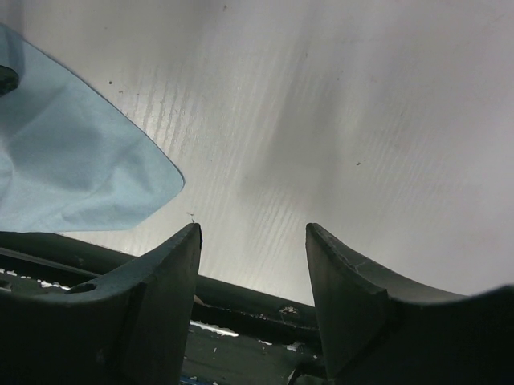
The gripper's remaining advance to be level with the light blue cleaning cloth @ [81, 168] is 52 mm.
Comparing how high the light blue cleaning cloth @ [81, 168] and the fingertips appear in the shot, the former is higher.
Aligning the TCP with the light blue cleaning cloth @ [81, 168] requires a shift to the left.
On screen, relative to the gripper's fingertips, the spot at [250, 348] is lower.
